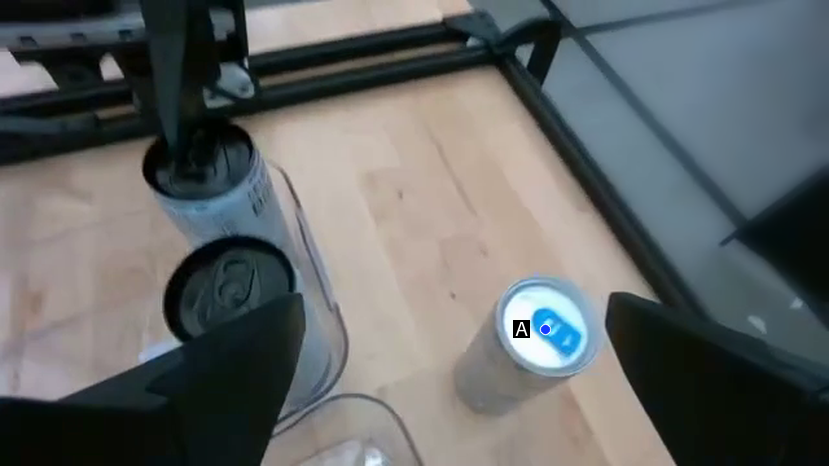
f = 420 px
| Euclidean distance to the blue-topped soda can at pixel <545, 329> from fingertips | 0.108 meters |
